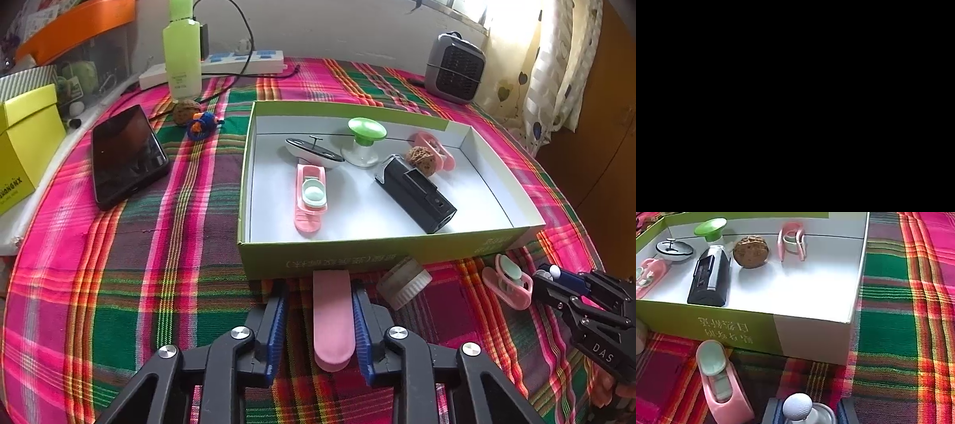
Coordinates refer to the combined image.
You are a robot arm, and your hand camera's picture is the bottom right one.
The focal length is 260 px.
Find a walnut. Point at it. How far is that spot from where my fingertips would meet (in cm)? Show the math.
Where the fingertips would meet: at (808, 413), depth ≈ 12.9 cm
Walnut: at (750, 251), depth ≈ 19.8 cm
Forward = object depth − fingertip depth = 19.8 − 12.9 = 6.9 cm
Right of the fingertips ≈ -4.7 cm
Down from the fingertips ≈ -10.9 cm
Distance = √(forward² + right² + down²) = √(6.9² + (-4.7)² + (-10.9)²) = 13.7 cm
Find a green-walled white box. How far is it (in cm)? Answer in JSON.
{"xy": [742, 322], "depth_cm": 13.6}
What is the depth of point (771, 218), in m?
0.235
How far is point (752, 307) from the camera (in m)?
0.182
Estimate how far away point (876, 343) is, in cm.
15.4
